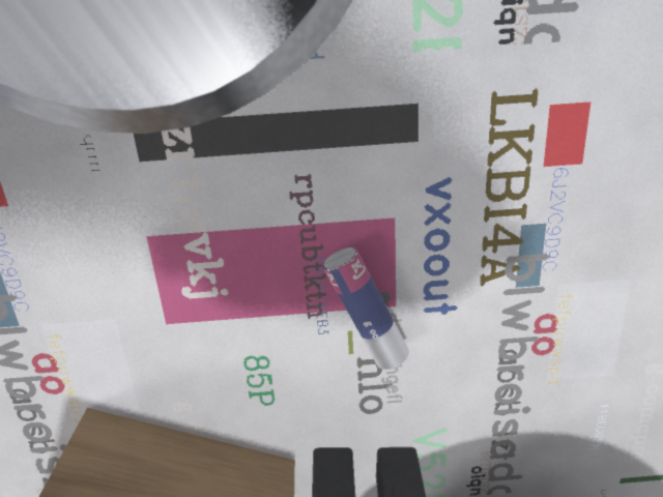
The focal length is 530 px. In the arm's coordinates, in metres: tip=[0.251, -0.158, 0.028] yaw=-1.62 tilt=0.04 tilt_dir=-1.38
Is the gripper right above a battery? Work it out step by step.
Battery: at (366, 308)
Where the gripper would land: (343, 307)
Offset right in the image ≈ 0.008 m
Offset up in the image ≈ 0.008 m
Image right, in the arm's axes = (cos(yaw), sin(yaw)) = (cos(-1.62), sin(-1.62)) = (-0.049, -0.999)
Image up, in the arm's axes = (-sin(yaw), cos(yaw)) = (0.999, -0.049)
Move = offset right · image right + offset up · image up = 0.008 · (-0.049, -0.999) + 0.008 · (0.999, -0.049) = (0.008, -0.008) m
New position = tip + move = (0.251, -0.158) + (0.008, -0.008) = (0.259, -0.166) m
Distance to move = √(0.008² + (-0.008)²) = 0.011 m
Lined up (within 0.02 m)? 0.011 < 0.02, so yes
